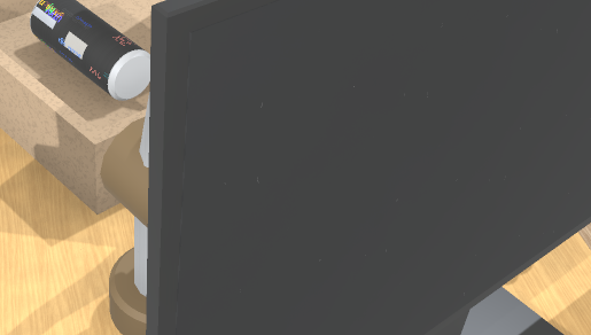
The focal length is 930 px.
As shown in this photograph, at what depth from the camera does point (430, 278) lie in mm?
543

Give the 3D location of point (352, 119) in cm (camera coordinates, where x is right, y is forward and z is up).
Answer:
(2.3, 38.2, 1.9)

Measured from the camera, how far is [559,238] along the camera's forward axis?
26.48 inches

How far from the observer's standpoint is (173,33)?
0.283 meters

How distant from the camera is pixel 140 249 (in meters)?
0.632

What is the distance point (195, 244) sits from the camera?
0.354 meters

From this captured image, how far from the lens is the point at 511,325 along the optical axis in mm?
712

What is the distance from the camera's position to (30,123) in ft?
2.571

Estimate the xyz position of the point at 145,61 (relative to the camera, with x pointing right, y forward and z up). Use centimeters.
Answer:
(-13.9, 86.3, 9.8)

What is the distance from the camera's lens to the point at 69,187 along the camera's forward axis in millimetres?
781

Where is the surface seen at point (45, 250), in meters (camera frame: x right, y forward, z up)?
(-0.197, 0.727, -0.065)

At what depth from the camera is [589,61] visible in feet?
1.716
